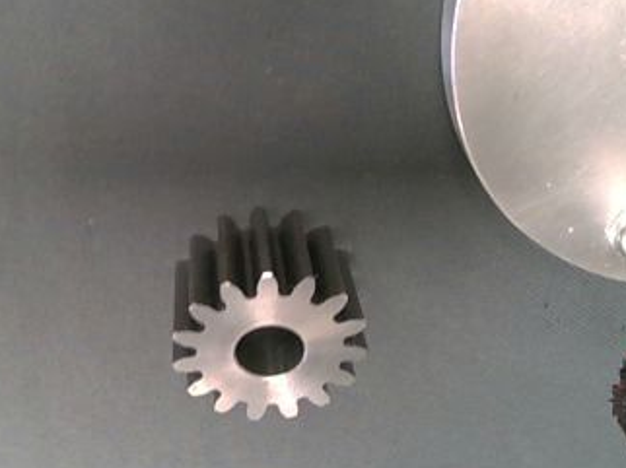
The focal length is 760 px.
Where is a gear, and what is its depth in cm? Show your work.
Location: (267, 309)
Edges: (175, 314), (362, 314)
Span in the image = 362 - 175 = 187 px
Actual span ≈ 3.9 cm
Depth = focal length * actual span / span in the image = 760 * 3.9 / 187 = 15.9 cm
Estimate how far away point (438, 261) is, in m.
0.179
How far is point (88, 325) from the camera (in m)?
0.188
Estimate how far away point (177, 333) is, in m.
0.156
